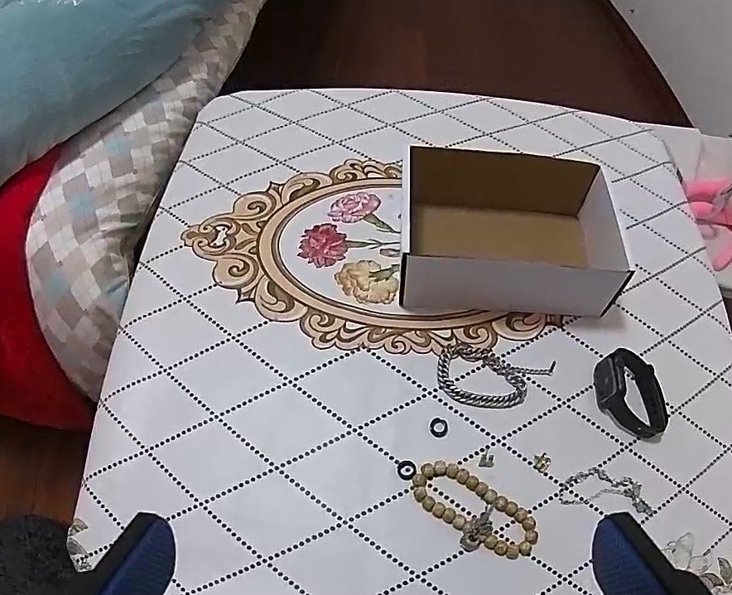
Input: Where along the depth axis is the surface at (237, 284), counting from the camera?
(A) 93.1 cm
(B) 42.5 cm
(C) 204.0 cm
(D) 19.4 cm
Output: B
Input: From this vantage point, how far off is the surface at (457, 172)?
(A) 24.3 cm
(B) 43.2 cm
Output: B
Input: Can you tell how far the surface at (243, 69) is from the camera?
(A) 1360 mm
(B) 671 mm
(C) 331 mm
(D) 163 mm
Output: A
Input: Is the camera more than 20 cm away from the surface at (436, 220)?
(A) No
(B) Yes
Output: B
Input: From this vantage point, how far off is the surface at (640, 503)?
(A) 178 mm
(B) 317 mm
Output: B
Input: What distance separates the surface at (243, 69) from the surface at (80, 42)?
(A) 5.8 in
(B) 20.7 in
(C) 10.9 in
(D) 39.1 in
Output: D
